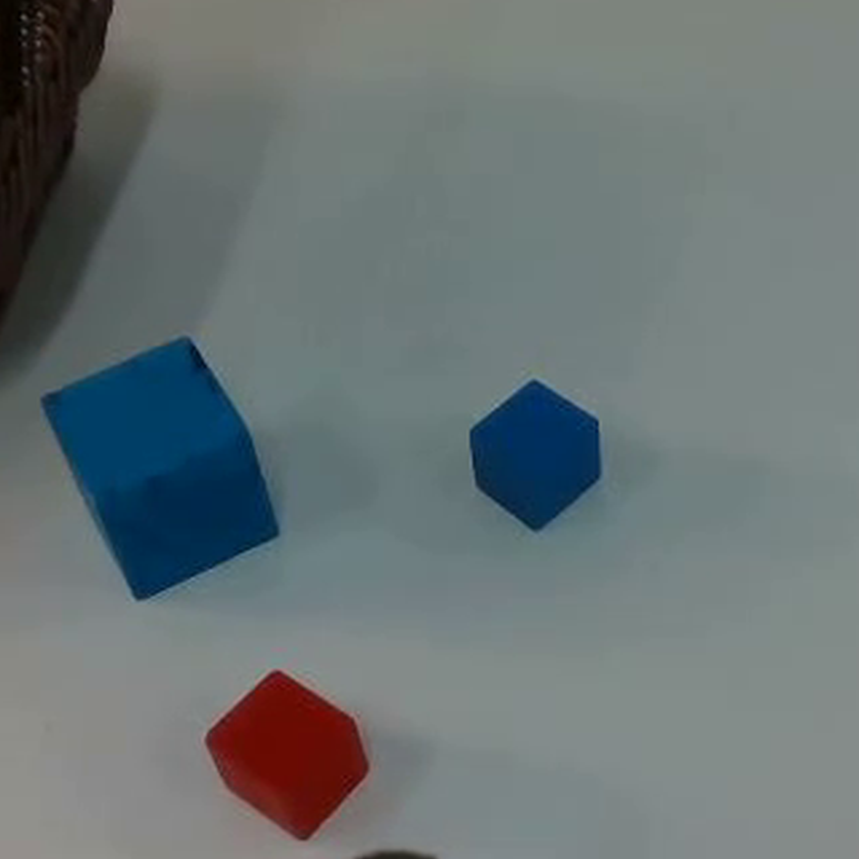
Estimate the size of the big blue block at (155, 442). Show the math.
Real size ≈ 6.8 cm
Opposite edges: (119, 364), (213, 565)
Apparent size = √((213 - 119)² + (565 - 364)²) = 222 px
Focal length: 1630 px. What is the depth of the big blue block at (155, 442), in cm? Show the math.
Depth = focal length · real size / apparent size = 1630 · 6.8 / 222 = 49.9 cm
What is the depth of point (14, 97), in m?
0.646
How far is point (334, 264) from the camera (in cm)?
59.8
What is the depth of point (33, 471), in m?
0.543
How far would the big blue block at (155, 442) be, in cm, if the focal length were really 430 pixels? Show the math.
Depth = focal length · real size / apparent size = 430 · 6.8 / 222 = 13.2 cm
